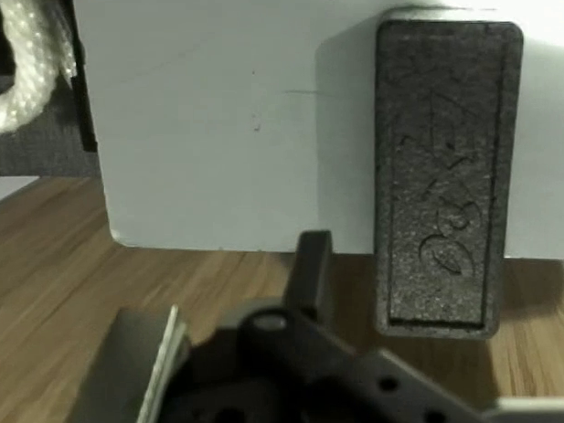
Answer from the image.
nearest pick (the white shelf located at [196, 93], pixel [30, 111]): the white shelf located at [196, 93]
depth to pixel [481, 79]: 0.216 metres
farther one between pixel [474, 89] and pixel [352, 153]: pixel [352, 153]
camera-nearest of pixel [373, 373] and pixel [119, 165]: pixel [373, 373]
camera range to pixel [154, 204]: 0.296 metres
line length pixel [30, 111] to the white shelf located at [196, 93]: 0.091 metres
true distance pixel [373, 373] to pixel [352, 153]: 0.180 metres
